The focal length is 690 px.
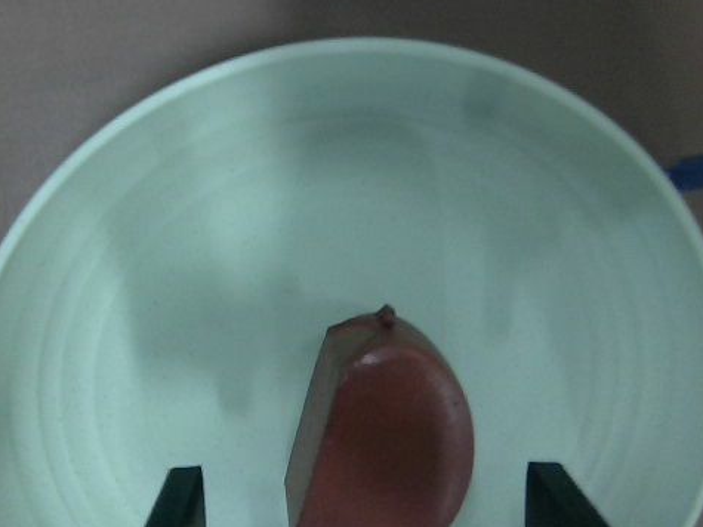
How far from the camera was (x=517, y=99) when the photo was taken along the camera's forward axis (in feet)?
0.56

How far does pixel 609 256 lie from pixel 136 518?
5.91 inches

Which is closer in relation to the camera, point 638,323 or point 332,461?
point 332,461

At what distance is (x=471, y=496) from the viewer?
211 millimetres

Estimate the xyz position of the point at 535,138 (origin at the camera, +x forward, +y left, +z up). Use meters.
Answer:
(0.177, -0.046, 0.032)

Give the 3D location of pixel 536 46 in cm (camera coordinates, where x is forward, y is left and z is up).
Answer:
(18.4, -4.9, 5.7)

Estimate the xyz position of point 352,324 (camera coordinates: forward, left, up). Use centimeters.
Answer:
(18.1, 0.0, -1.6)

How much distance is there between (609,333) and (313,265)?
8.5cm

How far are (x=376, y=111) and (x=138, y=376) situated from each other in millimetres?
95

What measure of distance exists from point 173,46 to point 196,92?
2.6cm

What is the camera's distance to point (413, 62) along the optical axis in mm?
161

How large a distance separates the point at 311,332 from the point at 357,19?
0.08 meters

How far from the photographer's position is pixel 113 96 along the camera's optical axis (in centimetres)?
17.0

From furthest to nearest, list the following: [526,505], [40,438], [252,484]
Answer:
[252,484], [40,438], [526,505]

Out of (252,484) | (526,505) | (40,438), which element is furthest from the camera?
(252,484)

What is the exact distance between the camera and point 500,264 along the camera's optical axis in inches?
7.59

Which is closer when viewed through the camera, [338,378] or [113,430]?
[338,378]

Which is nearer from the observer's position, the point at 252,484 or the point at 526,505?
the point at 526,505

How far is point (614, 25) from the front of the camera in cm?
18.5

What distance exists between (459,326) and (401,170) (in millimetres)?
48

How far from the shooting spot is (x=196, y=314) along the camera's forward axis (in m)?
0.18

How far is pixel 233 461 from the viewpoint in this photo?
19.6cm

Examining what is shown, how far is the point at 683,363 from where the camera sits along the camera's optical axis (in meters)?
0.19
